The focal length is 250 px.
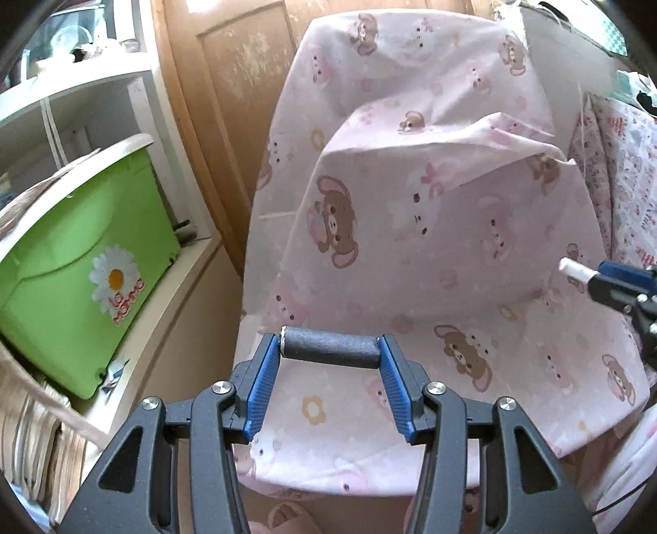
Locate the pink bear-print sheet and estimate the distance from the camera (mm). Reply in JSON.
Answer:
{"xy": [411, 230], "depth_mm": 212}

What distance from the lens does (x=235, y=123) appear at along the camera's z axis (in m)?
0.521

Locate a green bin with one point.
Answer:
[82,271]

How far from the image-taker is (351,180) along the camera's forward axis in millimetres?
232

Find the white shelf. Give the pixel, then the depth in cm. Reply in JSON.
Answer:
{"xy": [193, 255], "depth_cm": 48.5}

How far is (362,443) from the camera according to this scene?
0.198 meters

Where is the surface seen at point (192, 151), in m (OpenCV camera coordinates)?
(-0.347, -0.318, 0.534)

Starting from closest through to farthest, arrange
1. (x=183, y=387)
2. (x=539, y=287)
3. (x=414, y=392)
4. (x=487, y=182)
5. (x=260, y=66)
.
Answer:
(x=414, y=392), (x=487, y=182), (x=539, y=287), (x=183, y=387), (x=260, y=66)

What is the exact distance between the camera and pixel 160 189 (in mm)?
462

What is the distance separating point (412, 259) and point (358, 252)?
5.7cm

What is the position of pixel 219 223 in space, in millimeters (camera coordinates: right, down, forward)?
(-307, -146, 669)

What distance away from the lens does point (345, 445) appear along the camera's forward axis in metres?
0.200

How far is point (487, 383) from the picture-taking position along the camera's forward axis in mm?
211

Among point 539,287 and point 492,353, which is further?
point 539,287

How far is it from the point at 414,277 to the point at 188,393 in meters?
0.441

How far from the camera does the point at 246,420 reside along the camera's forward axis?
0.222ft

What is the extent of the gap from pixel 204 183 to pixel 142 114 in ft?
0.904

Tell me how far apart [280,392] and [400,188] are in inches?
9.41

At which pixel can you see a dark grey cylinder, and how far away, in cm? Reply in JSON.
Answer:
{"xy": [329, 348], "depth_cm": 11.6}

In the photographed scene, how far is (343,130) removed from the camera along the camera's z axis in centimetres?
26.6

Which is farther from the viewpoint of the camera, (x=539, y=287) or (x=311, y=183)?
(x=539, y=287)
